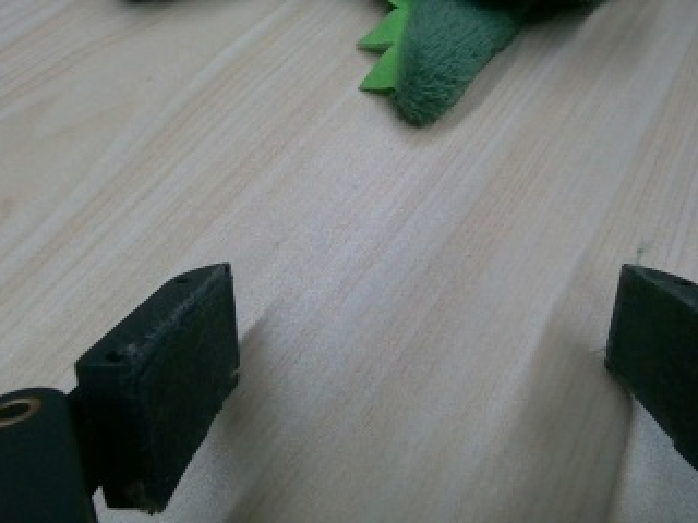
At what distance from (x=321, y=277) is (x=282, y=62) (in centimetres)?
7.7

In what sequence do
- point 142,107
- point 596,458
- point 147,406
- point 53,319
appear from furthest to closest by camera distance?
point 142,107 → point 53,319 → point 596,458 → point 147,406

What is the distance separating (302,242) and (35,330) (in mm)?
62

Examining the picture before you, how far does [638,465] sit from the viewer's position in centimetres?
8.8

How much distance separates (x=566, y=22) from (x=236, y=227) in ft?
0.415

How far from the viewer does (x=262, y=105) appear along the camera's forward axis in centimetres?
14.0

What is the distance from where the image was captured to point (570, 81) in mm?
139

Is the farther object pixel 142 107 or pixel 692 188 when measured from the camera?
pixel 142 107

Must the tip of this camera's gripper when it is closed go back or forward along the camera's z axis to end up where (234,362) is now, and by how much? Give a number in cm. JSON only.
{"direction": "back", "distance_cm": 1.8}

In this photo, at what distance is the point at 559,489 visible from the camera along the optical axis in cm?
8.8

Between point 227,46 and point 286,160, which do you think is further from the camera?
point 227,46

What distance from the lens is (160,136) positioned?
13.6 cm

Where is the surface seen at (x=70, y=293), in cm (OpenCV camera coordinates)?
(-6.5, 0.7, 11.4)

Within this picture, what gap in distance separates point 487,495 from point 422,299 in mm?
42

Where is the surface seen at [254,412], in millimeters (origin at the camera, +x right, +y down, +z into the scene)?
(-19, 31, 98)

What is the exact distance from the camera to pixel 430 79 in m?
0.126

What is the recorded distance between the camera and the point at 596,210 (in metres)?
0.117

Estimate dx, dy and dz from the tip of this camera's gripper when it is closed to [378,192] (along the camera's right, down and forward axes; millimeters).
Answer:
(-10, -24, 11)

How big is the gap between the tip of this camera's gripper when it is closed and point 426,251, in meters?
0.009

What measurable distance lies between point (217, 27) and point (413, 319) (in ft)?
0.393

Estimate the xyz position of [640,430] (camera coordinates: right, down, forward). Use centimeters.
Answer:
(5.9, 3.4, 9.1)

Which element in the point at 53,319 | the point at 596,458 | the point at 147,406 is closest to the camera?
the point at 147,406

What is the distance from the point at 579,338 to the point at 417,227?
4.5cm

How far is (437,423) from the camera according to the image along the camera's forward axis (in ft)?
0.311

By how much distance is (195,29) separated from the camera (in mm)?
158

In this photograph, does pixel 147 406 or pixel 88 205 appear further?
pixel 88 205

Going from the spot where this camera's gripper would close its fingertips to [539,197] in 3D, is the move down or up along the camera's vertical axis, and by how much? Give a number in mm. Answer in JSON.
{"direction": "up", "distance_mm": 23}
